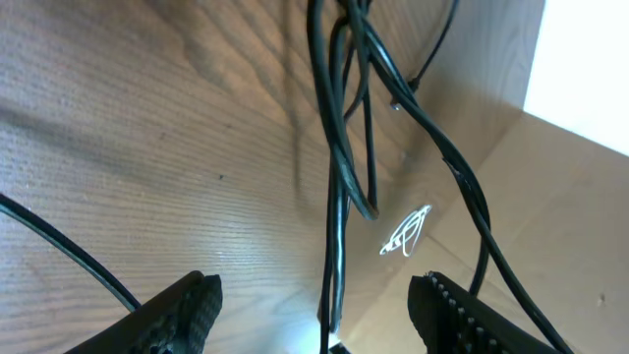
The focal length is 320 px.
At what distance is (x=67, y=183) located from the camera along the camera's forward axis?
144 mm

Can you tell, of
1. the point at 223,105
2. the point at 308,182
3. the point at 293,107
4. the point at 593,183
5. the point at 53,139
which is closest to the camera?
the point at 53,139

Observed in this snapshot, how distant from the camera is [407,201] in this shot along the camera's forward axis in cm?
56.3

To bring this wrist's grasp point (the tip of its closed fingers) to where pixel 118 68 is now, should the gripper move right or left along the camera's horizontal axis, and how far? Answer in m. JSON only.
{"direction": "left", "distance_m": 0.082}

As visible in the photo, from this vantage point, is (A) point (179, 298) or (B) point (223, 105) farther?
(B) point (223, 105)

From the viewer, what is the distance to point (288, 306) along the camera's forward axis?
1.455 ft

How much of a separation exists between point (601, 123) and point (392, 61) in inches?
26.89

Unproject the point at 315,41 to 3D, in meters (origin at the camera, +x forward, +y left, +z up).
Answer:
(0.194, 0.001, 0.083)

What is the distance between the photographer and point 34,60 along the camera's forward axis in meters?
0.11

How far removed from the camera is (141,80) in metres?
0.14

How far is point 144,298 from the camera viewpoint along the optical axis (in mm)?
227

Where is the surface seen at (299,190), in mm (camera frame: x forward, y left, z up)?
(288, 16, -11)

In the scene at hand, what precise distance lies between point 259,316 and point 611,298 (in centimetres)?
76.5

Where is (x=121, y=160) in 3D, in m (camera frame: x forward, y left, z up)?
(0.156, 0.096, 0.008)

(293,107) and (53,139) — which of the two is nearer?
(53,139)

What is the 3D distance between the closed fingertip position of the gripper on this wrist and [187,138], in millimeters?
120

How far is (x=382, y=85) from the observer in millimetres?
285

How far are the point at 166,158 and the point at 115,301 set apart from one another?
0.11m

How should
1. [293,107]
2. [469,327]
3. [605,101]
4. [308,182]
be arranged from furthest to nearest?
[605,101]
[308,182]
[293,107]
[469,327]

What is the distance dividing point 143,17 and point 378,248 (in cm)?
55.5

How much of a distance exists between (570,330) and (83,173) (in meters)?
0.94

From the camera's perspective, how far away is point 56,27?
0.11 metres

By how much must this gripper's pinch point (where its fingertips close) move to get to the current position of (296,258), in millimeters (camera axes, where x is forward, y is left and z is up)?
(274, 23, -59)

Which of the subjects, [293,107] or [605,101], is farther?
[605,101]

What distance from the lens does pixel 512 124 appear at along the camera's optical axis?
0.83 metres

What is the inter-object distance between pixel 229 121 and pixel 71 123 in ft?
0.25

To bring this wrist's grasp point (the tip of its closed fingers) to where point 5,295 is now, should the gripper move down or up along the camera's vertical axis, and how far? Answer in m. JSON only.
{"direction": "down", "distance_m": 0.024}
